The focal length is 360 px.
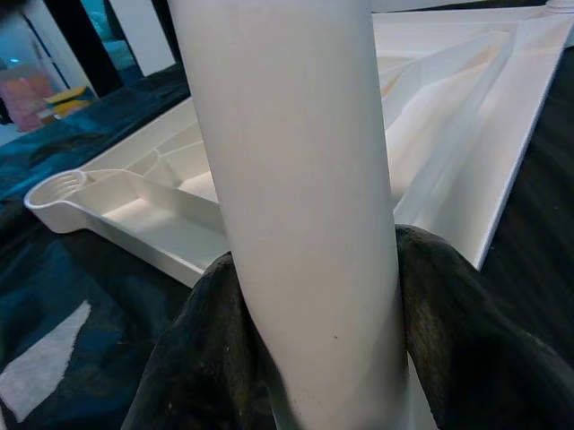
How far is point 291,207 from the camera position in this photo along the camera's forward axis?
0.062m

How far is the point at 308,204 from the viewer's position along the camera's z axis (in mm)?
62

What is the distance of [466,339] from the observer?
0.191ft

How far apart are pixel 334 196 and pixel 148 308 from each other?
18.1 cm

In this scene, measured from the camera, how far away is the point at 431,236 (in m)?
0.079

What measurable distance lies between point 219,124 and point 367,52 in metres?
0.029

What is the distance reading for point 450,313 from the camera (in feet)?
0.201

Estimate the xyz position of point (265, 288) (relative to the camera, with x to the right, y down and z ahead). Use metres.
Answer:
(-0.004, 0.014, 0.067)

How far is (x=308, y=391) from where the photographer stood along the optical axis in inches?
2.85

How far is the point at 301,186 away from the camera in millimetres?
62

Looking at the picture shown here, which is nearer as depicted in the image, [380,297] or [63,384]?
[380,297]

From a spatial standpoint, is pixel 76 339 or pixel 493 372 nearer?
pixel 493 372

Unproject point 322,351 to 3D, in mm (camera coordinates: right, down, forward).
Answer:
(7, 27, 68)

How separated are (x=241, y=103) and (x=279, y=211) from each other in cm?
1.9

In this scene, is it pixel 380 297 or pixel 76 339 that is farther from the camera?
pixel 76 339

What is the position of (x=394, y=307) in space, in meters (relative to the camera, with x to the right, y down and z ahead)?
(0.021, 0.020, 0.073)

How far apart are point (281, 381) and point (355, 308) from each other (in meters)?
0.023

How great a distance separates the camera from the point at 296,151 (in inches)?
2.39

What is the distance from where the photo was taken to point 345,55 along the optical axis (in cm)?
6.1

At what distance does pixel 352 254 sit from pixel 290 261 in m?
0.011
